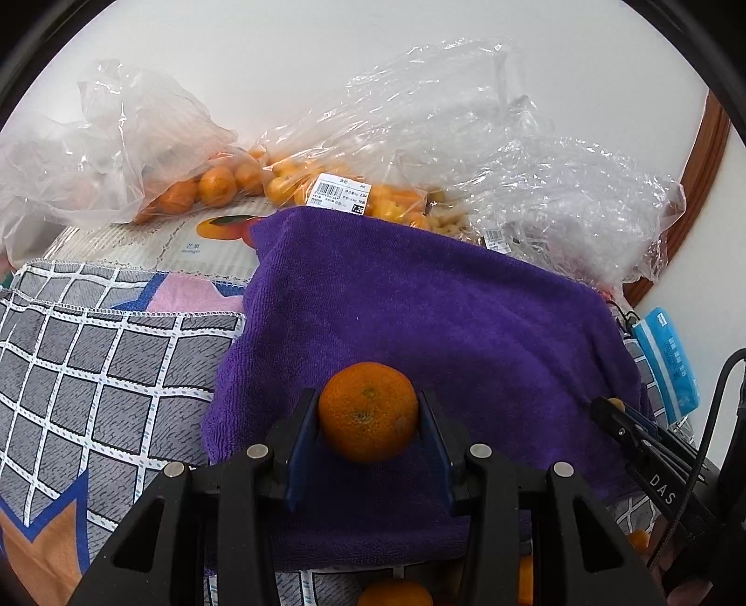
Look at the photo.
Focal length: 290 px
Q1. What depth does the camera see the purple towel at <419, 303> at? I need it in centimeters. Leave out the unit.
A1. 20.6

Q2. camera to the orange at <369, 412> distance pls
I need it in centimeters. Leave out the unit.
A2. 10.1

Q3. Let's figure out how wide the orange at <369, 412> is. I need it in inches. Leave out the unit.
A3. 1.5

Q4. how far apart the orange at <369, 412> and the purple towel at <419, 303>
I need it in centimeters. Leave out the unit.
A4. 12.1

